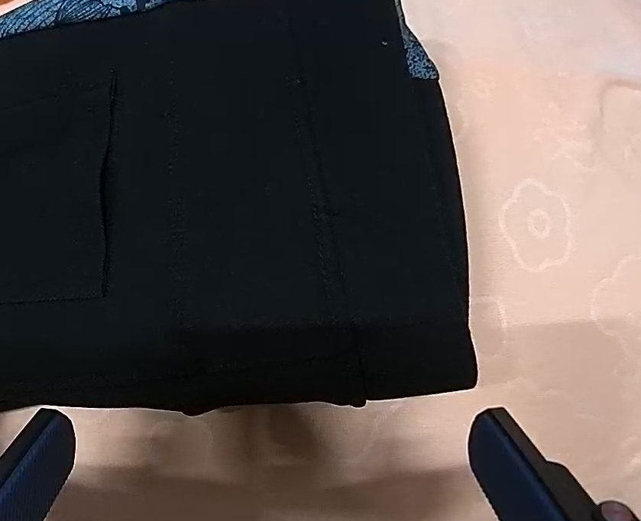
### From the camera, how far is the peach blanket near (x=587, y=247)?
~8.2 inches

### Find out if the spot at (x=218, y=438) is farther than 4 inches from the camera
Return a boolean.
true

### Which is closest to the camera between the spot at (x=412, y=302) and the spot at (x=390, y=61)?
the spot at (x=412, y=302)

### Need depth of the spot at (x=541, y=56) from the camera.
~10.0 inches

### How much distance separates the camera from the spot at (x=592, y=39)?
~10.5 inches

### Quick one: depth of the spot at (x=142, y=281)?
~5.3 inches

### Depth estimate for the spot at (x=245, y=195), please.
~5.5 inches

